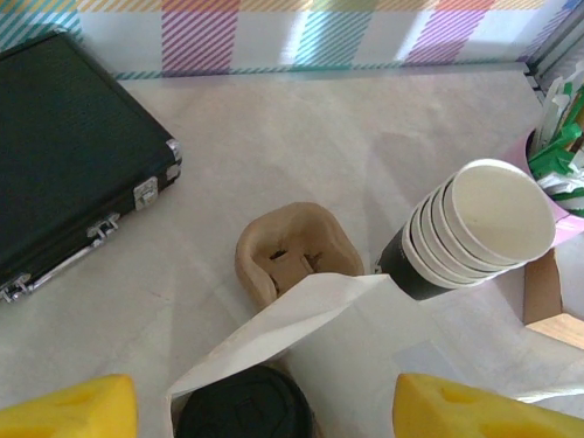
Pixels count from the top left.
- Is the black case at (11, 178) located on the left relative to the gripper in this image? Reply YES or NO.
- YES
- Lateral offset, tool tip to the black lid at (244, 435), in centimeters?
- Best guess: 1.0cm left.
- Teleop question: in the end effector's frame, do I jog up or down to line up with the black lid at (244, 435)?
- The gripper should go down.
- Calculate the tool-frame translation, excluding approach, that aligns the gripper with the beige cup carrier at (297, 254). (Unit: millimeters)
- The gripper should go 37mm right and 156mm down.
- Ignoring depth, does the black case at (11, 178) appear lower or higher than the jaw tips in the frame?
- In the frame, the black case at (11, 178) appears higher than the jaw tips.
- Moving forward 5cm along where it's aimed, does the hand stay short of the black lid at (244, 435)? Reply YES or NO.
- YES
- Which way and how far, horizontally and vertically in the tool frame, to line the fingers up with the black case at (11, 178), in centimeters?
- Move the gripper 21.9cm left and 6.5cm down.
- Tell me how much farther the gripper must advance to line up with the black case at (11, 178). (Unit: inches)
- 12.2in or so.
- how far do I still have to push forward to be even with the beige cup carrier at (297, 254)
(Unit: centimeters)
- Approx. 33.5cm.
